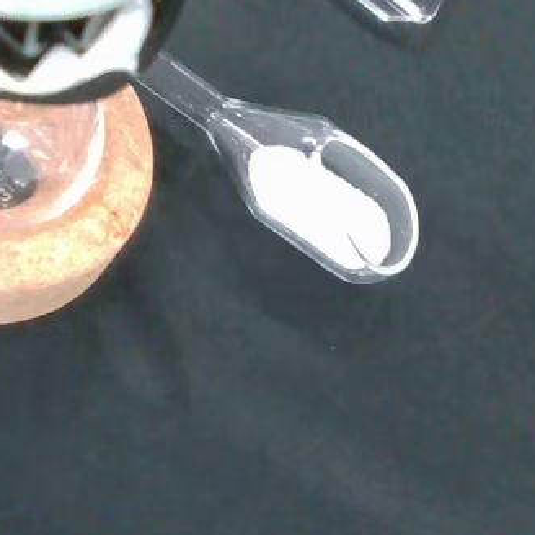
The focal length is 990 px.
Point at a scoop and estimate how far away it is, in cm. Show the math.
Pixel: (312, 183)
Edges: (248, 205), (314, 114)
Size in pixels = √((314 − 248)² + (205 − 114)²) = 112 px
True size ≈ 3.2 cm
Distance = focal length × true size ÷ size in pixels = 990 × 3.2 ÷ 112 = 28.3 cm
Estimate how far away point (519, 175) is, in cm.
35.0
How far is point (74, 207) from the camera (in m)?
0.24
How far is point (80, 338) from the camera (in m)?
0.27
